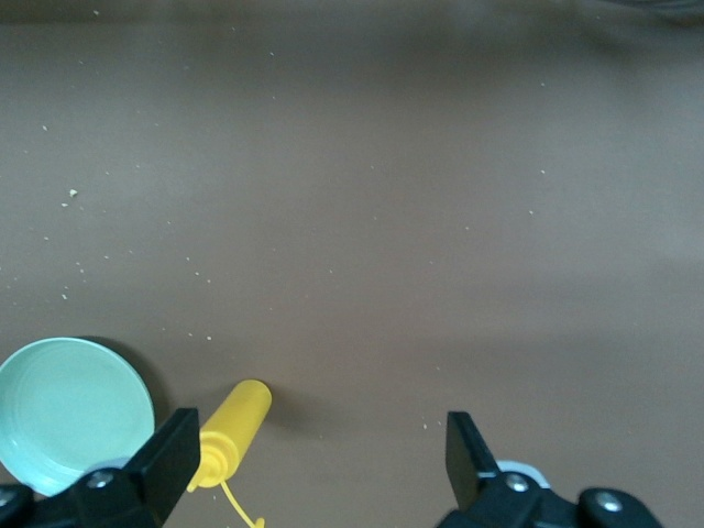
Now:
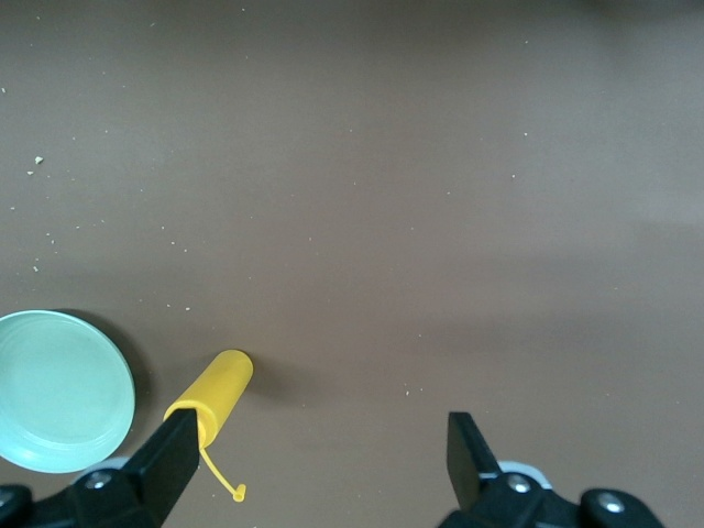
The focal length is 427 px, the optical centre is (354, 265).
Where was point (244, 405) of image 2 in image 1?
[262, 435]
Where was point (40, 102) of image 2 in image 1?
[77, 139]
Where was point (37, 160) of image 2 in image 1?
[72, 192]
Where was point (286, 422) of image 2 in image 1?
[303, 454]
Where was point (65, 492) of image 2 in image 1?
on the gripper
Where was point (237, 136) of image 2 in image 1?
[262, 172]
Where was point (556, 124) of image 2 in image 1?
[572, 162]
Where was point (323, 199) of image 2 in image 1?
[344, 233]
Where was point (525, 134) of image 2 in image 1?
[542, 172]
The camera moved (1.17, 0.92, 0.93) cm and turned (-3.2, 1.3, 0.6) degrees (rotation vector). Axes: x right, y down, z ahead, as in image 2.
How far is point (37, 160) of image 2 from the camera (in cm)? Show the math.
In image 1: (72, 192)
Lens distortion: small
Without the rotation = (72, 192) rotated by (3.2, -1.3, -0.6) degrees = (54, 169)
Shift in x = 54 − 37 = 17 px
Pixels from centre = 54 − 354 = -300 px
Depth = (focal length × move right − pixels from centre × move ahead) / shift = (427 × 1.17 − (-300) × 0.93) / 17 = (499.59 − (-279)) / 17 = 778.59 / 17 = 45.8 cm
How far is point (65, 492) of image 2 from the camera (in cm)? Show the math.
In image 1: it moves with the camera, so can't triangulate
Depth by eye ≈ 10.3 cm
